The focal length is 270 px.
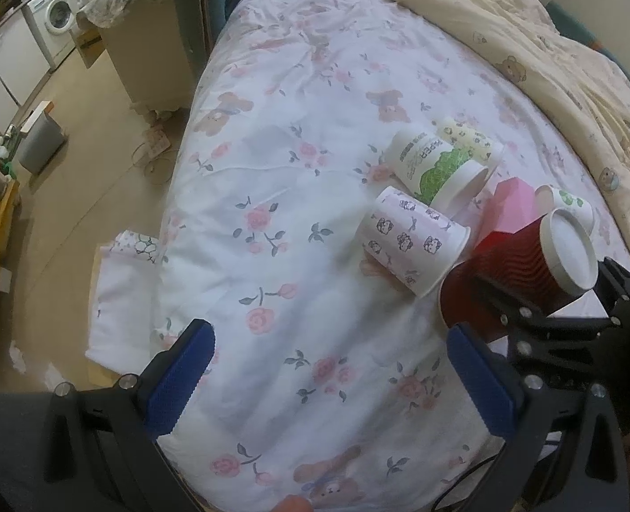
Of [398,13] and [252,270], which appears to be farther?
[398,13]

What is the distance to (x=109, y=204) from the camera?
0.740 meters

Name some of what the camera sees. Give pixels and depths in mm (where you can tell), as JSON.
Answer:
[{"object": "cream quilt", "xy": [529, 48]}, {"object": "red ribbed paper cup", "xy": [522, 266], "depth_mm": 139}, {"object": "floor", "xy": [84, 181]}, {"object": "flowered bed sheet", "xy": [293, 208], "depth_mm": 233}]

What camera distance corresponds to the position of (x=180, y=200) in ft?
0.702

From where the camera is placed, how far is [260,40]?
300mm

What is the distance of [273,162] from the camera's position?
0.237m

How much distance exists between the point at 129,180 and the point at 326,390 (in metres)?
0.945

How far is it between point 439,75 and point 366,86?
0.159 m

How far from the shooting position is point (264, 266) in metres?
0.211

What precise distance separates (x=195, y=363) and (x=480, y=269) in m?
0.194

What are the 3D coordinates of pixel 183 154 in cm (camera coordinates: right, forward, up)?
(-13.3, 23.9, 9.9)

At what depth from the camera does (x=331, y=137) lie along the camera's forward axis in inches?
10.48

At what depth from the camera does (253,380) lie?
0.566ft

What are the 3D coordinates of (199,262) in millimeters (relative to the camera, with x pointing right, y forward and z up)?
(-88, 197, -6)

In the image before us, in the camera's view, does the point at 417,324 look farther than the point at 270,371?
Yes

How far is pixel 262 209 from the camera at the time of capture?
0.741 feet

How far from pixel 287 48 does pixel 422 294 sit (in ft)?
1.176

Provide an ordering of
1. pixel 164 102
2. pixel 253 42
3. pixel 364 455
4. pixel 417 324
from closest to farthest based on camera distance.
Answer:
pixel 364 455, pixel 417 324, pixel 253 42, pixel 164 102
